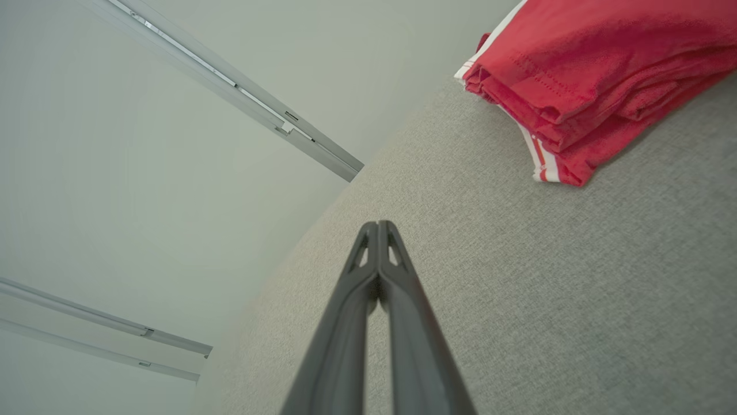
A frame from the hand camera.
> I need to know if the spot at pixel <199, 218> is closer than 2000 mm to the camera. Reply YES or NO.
YES
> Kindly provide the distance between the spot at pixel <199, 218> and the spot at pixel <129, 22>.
517 mm
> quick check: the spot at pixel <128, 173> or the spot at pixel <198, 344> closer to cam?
the spot at pixel <128, 173>
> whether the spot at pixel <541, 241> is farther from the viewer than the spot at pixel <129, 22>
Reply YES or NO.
NO
